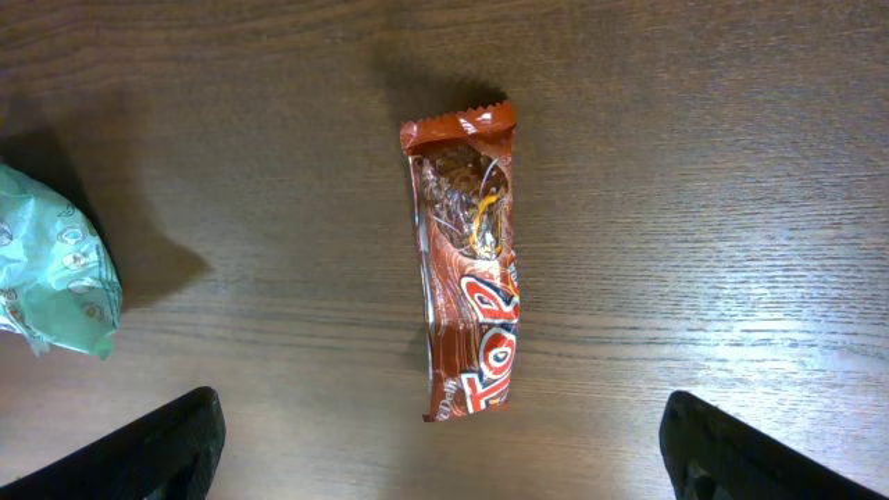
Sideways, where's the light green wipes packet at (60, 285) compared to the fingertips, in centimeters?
22 cm left.
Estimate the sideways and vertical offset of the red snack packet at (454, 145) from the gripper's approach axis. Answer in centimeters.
1 cm right / 3 cm up.
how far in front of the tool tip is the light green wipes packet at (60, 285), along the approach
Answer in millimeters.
149 mm.
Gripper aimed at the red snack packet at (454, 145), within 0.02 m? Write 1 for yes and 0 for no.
0
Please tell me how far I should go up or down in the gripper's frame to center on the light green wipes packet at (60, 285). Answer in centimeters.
5 cm down.
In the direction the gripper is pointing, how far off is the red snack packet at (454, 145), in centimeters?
11 cm.
